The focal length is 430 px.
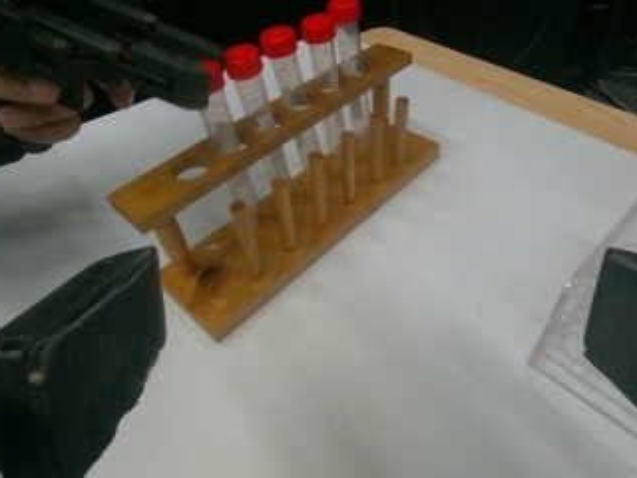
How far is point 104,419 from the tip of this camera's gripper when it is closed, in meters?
0.066

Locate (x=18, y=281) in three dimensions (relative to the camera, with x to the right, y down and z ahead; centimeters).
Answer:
(-21.7, 3.1, 31.8)

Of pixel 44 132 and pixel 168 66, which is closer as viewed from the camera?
pixel 168 66

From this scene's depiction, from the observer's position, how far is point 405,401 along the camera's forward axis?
0.229m

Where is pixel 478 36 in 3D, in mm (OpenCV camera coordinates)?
(527, -664, 1402)

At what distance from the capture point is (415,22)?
4.966 ft

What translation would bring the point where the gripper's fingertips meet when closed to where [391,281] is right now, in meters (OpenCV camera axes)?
(0.036, 0.022, 0.174)

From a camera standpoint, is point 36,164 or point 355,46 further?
point 36,164

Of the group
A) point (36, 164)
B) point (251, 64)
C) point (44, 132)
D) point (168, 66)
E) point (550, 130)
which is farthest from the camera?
point (36, 164)

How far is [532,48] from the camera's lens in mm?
1378

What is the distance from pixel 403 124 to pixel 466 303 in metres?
0.139

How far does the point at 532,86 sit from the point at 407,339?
1.233 ft

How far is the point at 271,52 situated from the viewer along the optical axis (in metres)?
0.257

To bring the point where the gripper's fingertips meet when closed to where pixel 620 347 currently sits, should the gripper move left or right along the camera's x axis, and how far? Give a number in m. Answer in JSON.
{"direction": "right", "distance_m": 0.041}

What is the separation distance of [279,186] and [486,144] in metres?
0.223

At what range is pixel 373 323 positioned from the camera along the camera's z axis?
0.265m

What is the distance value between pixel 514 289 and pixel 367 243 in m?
0.102

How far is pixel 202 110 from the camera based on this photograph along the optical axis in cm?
24.0

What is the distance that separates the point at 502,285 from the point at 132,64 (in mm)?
248

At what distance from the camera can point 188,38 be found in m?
0.239

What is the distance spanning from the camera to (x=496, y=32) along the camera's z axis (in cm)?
138.1

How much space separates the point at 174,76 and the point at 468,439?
0.761ft

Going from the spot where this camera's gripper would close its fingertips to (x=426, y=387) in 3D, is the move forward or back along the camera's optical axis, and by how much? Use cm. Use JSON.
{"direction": "forward", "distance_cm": 12.1}

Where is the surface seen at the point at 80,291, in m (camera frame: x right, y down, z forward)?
(-0.038, 0.009, 0.071)

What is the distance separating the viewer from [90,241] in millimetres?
342

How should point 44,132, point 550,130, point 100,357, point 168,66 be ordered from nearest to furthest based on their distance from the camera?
point 100,357 < point 168,66 < point 44,132 < point 550,130

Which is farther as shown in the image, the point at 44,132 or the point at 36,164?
the point at 36,164
